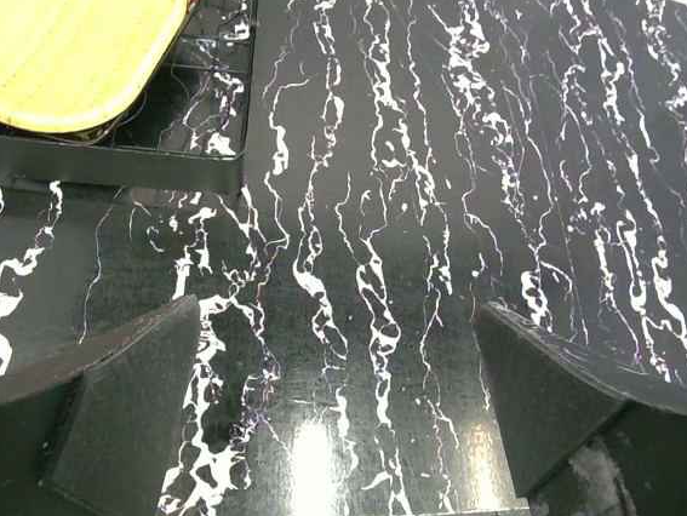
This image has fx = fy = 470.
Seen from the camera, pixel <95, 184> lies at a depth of 37.1cm.
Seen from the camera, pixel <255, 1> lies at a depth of 48.9cm.
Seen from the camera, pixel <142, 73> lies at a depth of 35.7cm.
